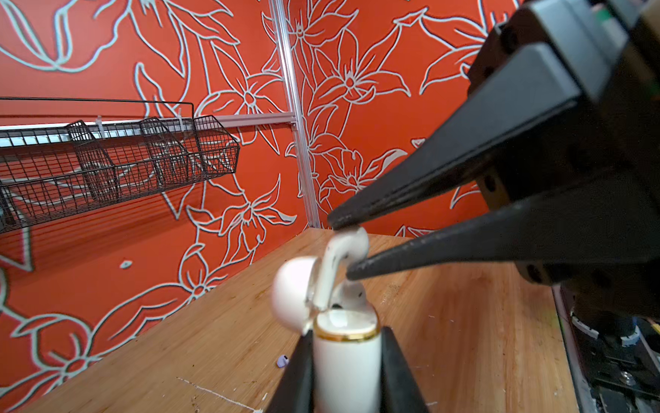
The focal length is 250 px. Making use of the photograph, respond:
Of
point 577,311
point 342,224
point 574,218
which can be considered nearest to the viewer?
point 574,218

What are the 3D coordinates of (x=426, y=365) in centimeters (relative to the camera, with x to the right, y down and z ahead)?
(13.8, 21.1, 35.9)

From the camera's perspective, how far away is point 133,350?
51.2 centimetres

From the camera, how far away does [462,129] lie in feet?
0.229

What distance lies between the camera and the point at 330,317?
8.2cm

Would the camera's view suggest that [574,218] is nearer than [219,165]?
Yes

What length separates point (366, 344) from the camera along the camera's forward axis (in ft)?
0.242

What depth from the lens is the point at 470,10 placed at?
0.563m

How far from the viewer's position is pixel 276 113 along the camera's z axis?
849 mm

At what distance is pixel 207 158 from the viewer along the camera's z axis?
2.132 ft

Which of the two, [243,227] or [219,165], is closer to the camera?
[219,165]

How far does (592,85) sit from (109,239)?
0.708 m

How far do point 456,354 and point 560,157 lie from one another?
14.82 inches

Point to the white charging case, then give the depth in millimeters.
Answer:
[346,373], 72 millimeters

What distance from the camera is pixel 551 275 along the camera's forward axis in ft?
0.310

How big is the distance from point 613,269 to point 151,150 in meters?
0.689

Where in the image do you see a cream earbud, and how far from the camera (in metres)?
(327, 270), 0.089 metres

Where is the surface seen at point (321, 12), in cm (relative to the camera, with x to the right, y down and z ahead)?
(-2.5, -57.0, 77.2)

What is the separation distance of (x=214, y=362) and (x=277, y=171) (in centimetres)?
57.7
